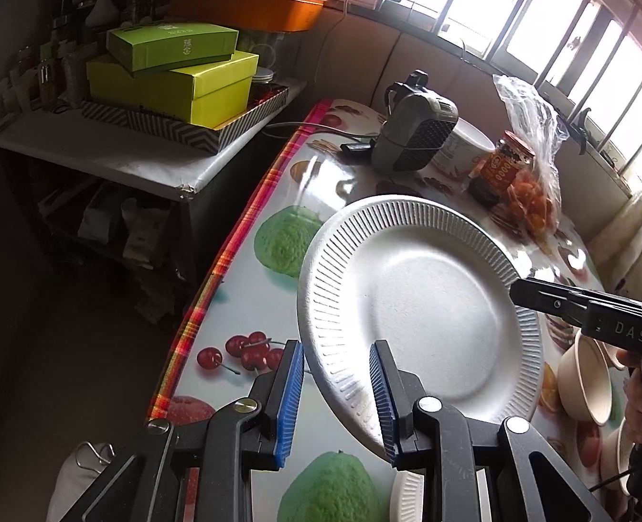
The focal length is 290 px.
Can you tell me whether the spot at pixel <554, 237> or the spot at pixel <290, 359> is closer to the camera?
Looks like the spot at pixel <290, 359>.
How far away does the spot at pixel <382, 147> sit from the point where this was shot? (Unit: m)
Roughly 0.368 metres.
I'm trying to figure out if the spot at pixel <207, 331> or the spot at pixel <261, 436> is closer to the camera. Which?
It looks like the spot at pixel <261, 436> is nearer.
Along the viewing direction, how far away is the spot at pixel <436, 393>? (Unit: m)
Approximately 0.138 metres.
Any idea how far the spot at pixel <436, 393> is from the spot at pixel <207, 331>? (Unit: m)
I get 0.167 metres.
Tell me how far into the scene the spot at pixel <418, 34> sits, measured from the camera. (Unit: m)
About 0.485 metres.
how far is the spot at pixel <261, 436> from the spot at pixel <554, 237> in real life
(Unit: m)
Roughly 0.703 metres in a straight line.
